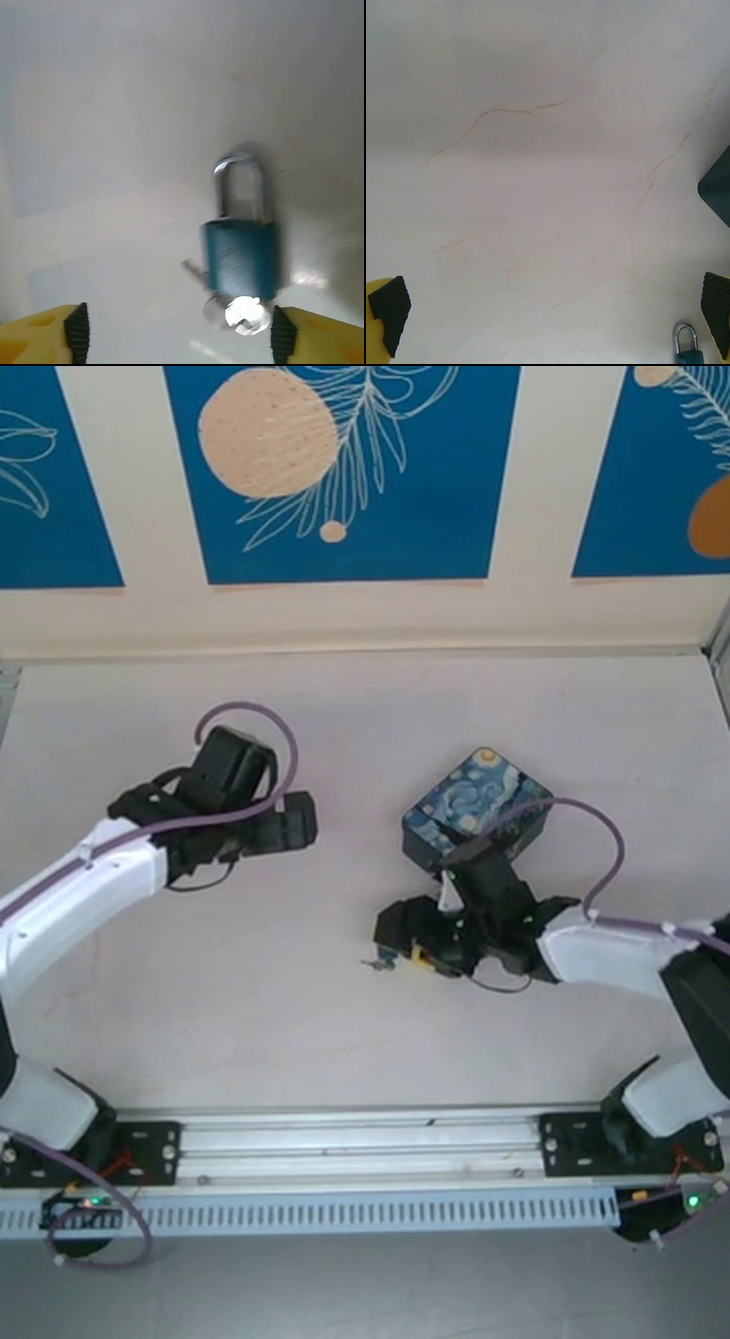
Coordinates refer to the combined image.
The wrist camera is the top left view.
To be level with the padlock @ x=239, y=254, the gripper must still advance 2.2 cm.
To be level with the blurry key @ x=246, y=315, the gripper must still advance 2.0 cm.
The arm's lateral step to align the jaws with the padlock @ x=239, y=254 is 2.0 cm right.
